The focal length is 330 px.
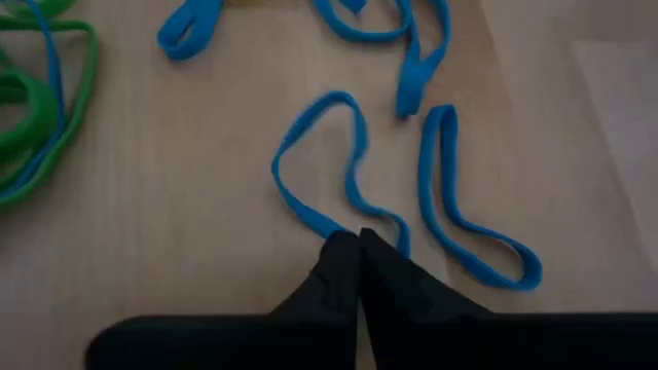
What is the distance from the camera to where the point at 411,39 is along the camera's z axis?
0.14 m

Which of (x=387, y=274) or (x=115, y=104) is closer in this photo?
(x=387, y=274)

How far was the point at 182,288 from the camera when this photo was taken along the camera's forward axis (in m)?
0.10

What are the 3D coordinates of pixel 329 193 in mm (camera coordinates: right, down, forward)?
(-1, 2, 114)

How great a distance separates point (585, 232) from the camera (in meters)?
0.13

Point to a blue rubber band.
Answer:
(339, 175)

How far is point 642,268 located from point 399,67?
123 millimetres

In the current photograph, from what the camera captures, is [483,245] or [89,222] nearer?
[89,222]

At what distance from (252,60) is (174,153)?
45 mm

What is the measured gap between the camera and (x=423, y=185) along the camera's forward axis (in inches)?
4.69

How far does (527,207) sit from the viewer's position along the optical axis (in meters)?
0.13

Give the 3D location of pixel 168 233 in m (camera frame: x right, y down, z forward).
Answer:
(-0.050, 0.014, 0.101)

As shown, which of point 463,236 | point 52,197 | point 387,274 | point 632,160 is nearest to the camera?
point 387,274

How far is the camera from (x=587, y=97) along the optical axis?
148mm

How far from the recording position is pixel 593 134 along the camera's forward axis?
143 millimetres

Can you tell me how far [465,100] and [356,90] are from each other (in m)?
0.05

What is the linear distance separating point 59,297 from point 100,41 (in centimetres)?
8.5

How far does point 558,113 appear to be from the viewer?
0.14 m
